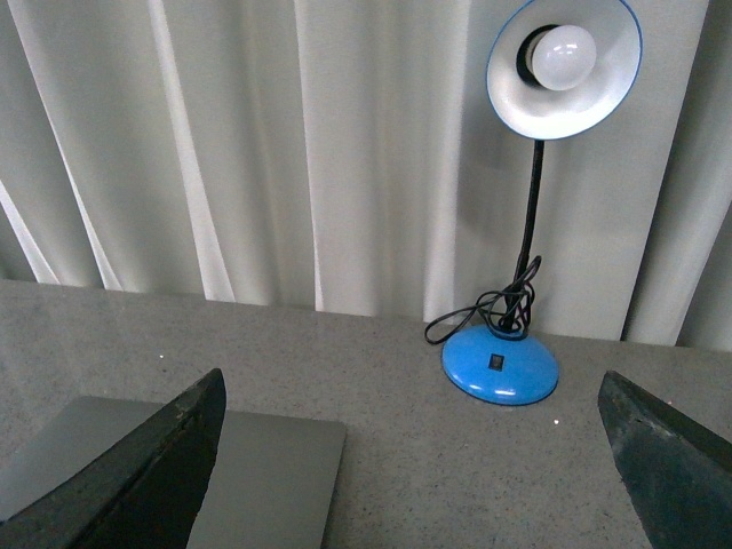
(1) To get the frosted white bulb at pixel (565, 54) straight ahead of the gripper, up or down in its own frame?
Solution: up
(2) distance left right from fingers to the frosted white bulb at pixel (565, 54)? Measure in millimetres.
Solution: right 148 mm
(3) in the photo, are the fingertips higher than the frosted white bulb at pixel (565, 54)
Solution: no
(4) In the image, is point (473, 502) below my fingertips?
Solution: yes
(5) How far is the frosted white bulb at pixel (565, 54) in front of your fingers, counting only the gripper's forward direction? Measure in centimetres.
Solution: 32.3 cm
